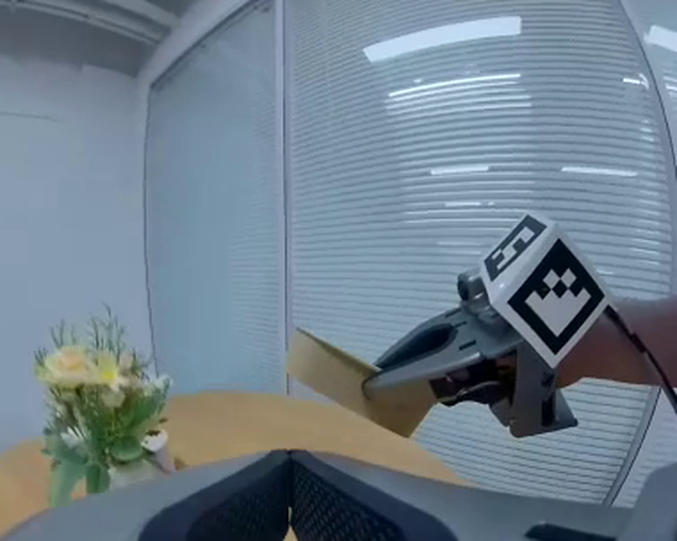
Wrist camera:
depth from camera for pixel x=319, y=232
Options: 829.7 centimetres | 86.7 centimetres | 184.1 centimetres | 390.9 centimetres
86.7 centimetres
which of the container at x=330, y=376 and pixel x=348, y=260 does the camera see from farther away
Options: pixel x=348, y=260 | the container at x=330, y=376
pixel x=348, y=260
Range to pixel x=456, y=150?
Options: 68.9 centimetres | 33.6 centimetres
68.9 centimetres
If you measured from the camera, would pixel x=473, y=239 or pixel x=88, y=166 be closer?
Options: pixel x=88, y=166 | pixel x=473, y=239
pixel x=473, y=239
